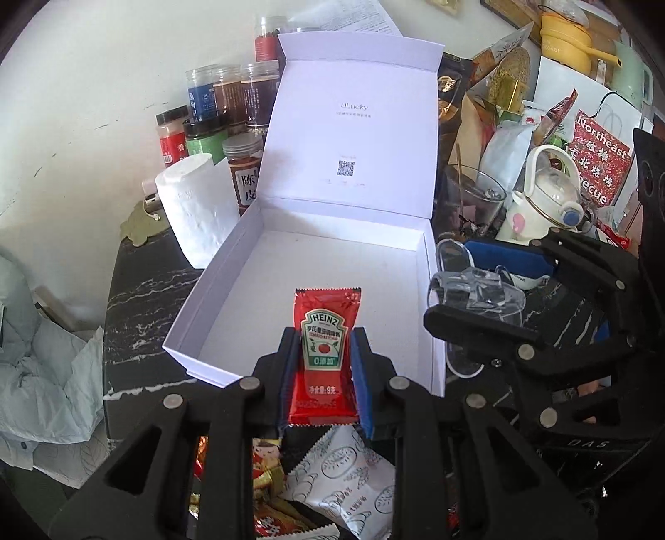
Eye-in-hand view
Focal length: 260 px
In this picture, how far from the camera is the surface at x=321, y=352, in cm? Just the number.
11.7
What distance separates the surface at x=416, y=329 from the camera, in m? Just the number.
0.250
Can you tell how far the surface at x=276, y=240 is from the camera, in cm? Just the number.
33.9
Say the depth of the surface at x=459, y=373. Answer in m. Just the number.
0.216
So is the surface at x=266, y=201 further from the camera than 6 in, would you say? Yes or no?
yes
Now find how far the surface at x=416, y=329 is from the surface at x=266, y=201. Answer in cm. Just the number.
23.9
